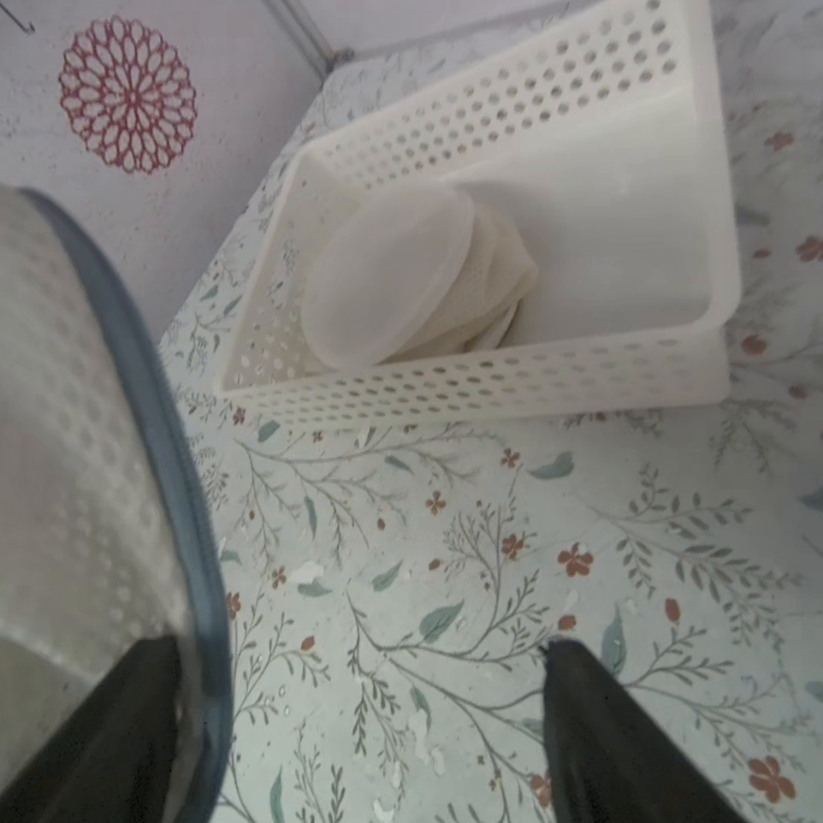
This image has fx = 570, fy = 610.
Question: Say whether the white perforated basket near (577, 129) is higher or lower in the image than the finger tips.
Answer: higher

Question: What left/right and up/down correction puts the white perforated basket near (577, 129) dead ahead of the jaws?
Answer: 169 millimetres to the right; 31 millimetres up

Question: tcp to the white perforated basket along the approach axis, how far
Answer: 414 millimetres

